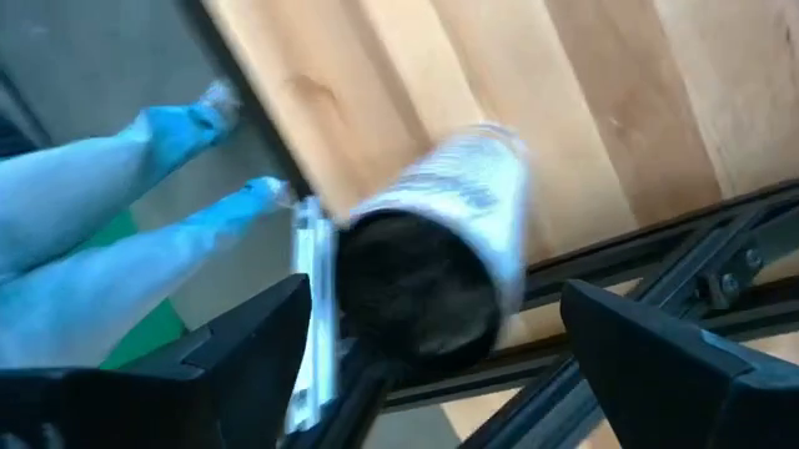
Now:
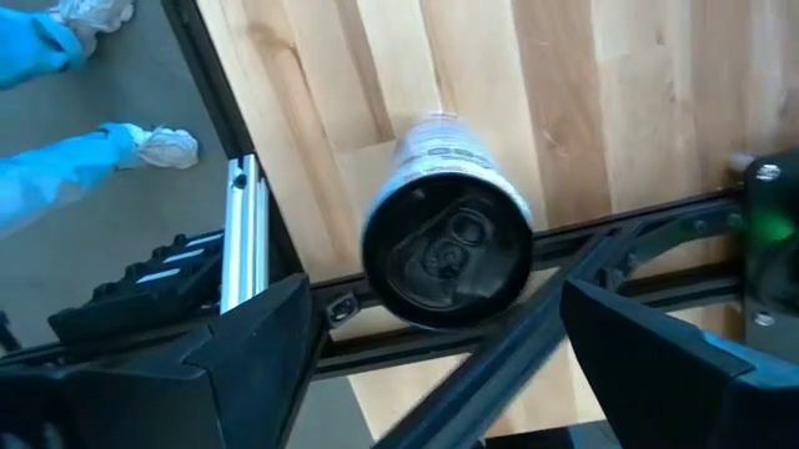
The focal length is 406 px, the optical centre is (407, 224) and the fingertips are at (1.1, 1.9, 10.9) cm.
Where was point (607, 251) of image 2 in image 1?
[711, 250]
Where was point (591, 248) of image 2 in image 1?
[690, 248]
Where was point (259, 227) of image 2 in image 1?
[326, 263]
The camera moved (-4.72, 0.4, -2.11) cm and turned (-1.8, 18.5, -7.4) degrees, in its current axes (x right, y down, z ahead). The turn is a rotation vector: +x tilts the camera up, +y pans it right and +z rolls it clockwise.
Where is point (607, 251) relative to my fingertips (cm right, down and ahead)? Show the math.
Same point in image 1: (711, 250)
Lens distortion: small
With the camera's turn undone = (711, 250) rotated by (1.8, -18.5, 7.4) degrees = (537, 259)
Parallax in x = 537 − 607 = -70 px
Pixels from centre = 537 − 407 = 130 px
Depth = (focal length × move right − pixels from centre × move ahead) ÷ parallax = (406 × (-4.72) − 130 × (-2.11)) ÷ (-70) = (-1916.32 − (-274.3)) ÷ (-70) = -1642.02 ÷ (-70) = 23.5 cm
Right of the camera = (x − centre x) × depth ÷ focal length = (607 − 407) × 23.5 ÷ 406 = 11.6 cm
Down from the camera = (y − centre y) × depth ÷ focal length = (251 − 224) × 23.5 ÷ 406 = 1.6 cm
From the fingertips = (right, down, depth) − fingertips = (11.6, 1.6, 23.5) − (1.1, 1.9, 10.9) = (10.5, -0.3, 12.6) cm
Would the fingertips close on that exact spot? no
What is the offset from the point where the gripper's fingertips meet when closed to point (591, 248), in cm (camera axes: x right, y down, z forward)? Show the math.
Same point in image 1: (690, 248)
Lens distortion: small
With the camera's turn undone = (690, 248) rotated by (1.8, -18.5, 7.4) degrees = (523, 256)
Parallax in x = 523 − 591 = -68 px
Pixels from centre = 523 − 407 = 116 px
Depth = (focal length × move right − pixels from centre × move ahead) ÷ parallax = (406 × (-4.72) − 116 × (-2.11)) ÷ (-68) = (-1916.32 − (-244.76)) ÷ (-68) = -1671.56 ÷ (-68) = 24.6 cm
Right of the camera = (x − centre x) × depth ÷ focal length = (591 − 407) × 24.6 ÷ 406 = 11.1 cm
Down from the camera = (y − centre y) × depth ÷ focal length = (248 − 224) × 24.6 ÷ 406 = 1.5 cm
From the fingertips = (right, down, depth) − fingertips = (11.1, 1.5, 24.6) − (1.1, 1.9, 10.9) = (10.0, -0.4, 13.7) cm
Would the fingertips close on that exact spot? no
